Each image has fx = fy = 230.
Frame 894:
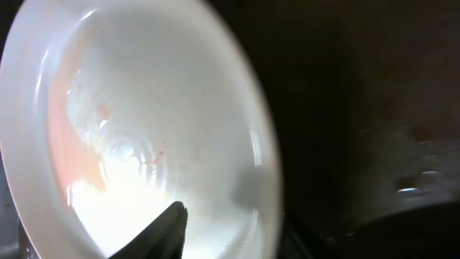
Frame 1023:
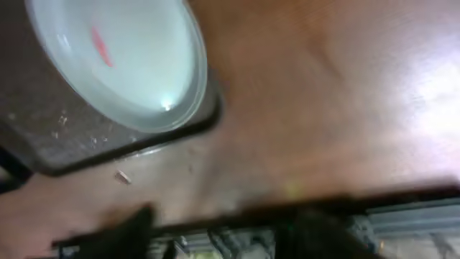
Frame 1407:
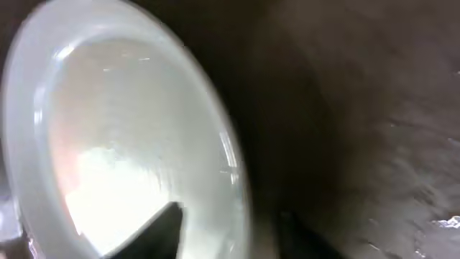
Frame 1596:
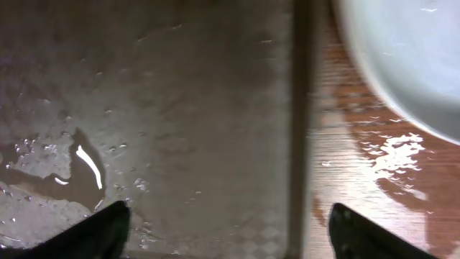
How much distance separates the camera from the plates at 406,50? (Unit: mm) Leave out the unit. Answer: 113
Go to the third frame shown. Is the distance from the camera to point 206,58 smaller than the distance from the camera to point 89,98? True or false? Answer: True.
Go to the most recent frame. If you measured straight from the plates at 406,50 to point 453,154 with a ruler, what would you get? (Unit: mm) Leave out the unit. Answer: 73
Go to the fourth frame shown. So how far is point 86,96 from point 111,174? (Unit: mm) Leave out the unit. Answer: 64
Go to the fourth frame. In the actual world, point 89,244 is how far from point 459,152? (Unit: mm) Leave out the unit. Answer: 188
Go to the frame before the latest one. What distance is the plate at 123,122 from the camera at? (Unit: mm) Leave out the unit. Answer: 128
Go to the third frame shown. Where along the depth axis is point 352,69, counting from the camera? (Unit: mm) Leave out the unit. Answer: 77
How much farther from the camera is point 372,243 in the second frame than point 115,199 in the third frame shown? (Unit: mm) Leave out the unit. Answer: 150
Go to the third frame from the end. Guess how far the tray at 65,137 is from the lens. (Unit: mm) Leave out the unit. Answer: 362
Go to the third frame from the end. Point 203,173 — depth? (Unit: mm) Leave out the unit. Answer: 336
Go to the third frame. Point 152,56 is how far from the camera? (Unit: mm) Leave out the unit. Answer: 111
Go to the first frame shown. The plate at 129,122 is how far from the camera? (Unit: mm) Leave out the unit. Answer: 125
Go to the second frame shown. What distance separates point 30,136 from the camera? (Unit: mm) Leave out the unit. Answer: 383
